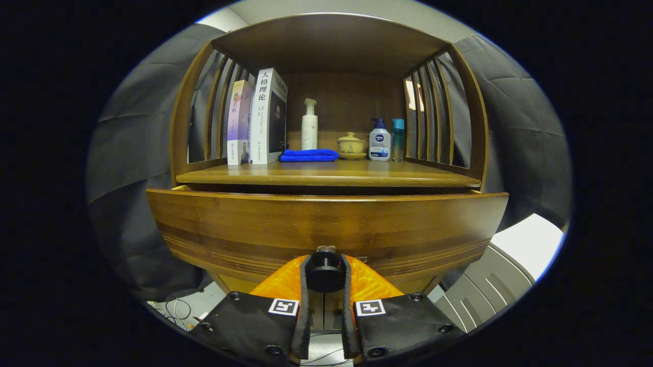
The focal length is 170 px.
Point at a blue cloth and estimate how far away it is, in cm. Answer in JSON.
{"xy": [314, 154], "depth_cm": 38.3}
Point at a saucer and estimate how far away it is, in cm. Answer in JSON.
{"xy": [348, 156], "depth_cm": 42.7}
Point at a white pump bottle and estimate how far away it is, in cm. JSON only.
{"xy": [309, 119], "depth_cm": 41.2}
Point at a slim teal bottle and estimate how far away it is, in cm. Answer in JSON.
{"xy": [398, 121], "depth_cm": 39.9}
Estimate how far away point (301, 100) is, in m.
0.481
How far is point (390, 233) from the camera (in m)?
0.164
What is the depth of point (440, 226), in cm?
16.2
